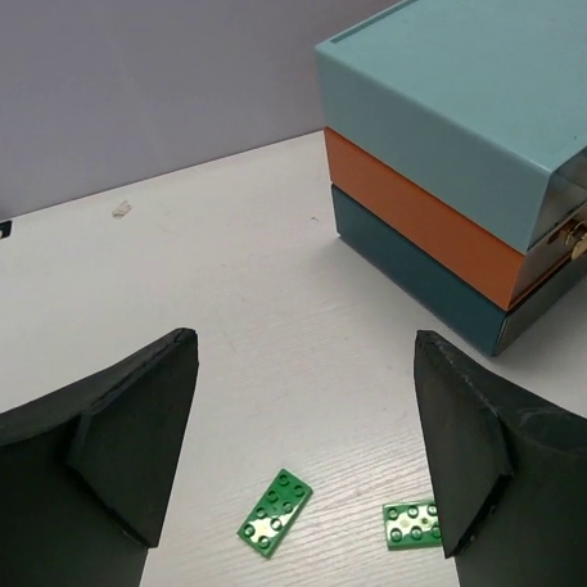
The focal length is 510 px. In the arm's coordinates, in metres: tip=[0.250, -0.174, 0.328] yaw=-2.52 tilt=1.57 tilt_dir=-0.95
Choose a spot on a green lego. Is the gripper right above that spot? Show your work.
Green lego: at (267, 525)
Spot straight below the gripper: (347, 561)
Offset right in the picture ≈ -0.064 m
Offset up in the picture ≈ 0.025 m
Picture right, in the arm's axes = (cos(yaw), sin(yaw)) = (cos(-2.52), sin(-2.52)) = (-0.813, -0.582)
Picture up, in the arm's axes = (-sin(yaw), cos(yaw)) = (0.582, -0.813)
Move = offset right × picture right + offset up × picture up = -0.064 × (-0.813, -0.582) + 0.025 × (0.582, -0.813) = (0.067, 0.017) m
Target = tip + move = (0.250, -0.174) + (0.067, 0.017) = (0.317, -0.157) m
Distance to move = √(0.067² + 0.017²) = 0.069 m
Lined up (within 0.02 m)? 0.069 ≥ 0.02, so no
